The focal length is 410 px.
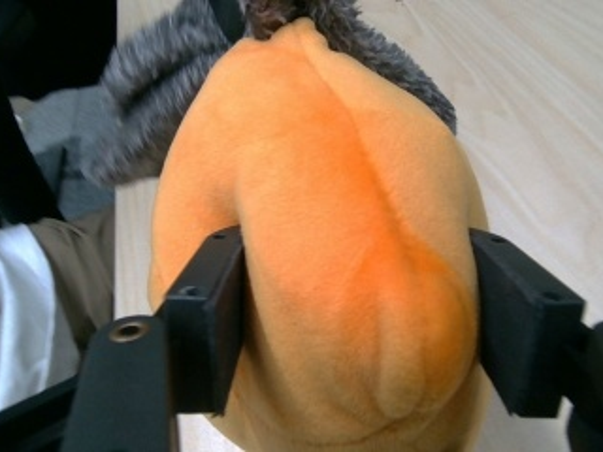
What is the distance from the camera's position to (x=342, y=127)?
8.5cm

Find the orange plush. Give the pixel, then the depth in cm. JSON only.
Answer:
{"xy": [338, 209], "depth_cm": 7.8}

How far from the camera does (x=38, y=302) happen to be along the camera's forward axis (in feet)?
1.06

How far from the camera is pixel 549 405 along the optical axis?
71mm

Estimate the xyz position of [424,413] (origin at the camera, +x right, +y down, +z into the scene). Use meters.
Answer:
(0.023, 0.035, 0.076)

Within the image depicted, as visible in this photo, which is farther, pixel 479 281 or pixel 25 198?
pixel 25 198

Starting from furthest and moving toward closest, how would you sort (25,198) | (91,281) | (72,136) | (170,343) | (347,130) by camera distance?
1. (72,136)
2. (25,198)
3. (91,281)
4. (347,130)
5. (170,343)

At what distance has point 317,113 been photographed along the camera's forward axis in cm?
8.6

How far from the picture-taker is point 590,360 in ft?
0.20

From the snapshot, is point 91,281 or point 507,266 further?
point 91,281

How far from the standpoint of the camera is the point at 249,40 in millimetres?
106

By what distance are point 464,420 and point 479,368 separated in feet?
0.04

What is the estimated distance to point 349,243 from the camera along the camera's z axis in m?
0.08

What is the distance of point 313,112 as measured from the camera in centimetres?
8.7

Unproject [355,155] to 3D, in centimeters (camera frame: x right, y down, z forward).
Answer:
(1.1, -1.4, 8.3)

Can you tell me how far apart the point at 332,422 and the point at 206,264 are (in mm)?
38

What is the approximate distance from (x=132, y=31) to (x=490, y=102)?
1.141 feet

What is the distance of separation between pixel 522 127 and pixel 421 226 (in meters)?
0.22
